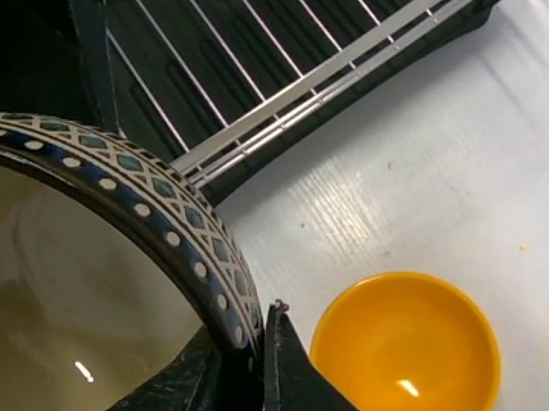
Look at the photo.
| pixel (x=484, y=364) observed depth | 35 cm |
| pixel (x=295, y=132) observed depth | 41 cm |
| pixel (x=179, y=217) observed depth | 11 cm |
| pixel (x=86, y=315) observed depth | 17 cm |
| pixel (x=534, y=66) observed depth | 44 cm |
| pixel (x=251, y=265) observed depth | 44 cm |
